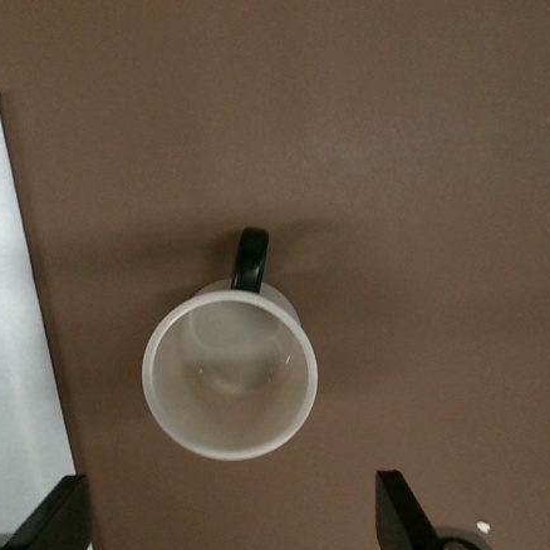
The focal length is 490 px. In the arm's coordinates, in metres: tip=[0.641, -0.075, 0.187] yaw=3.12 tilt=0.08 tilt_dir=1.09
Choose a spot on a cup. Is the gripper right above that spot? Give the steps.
Cup: pixel (229, 358)
Spot straight below the gripper: (258, 337)
Offset right in the image ≈ -0.021 m
Offset up in the image ≈ -0.015 m
Image right, in the arm's axes = (cos(yaw), sin(yaw)) = (cos(3.12), sin(3.12)) = (-1.000, 0.022)
Image up, in the arm's axes = (-sin(yaw), cos(yaw)) = (-0.022, -1.000)
Move = offset right × image right + offset up × image up = -0.021 × (-1.000, 0.022) + (-0.015) × (-0.022, -1.000) = (0.021, 0.015) m
Target = tip + move = (0.641, -0.075) + (0.021, 0.015) = (0.662, -0.060) m
Length of the move = √(0.021² + 0.015²) = 0.026 m
Lined up (within 0.02 m)? 0.026 ≥ 0.02, so no
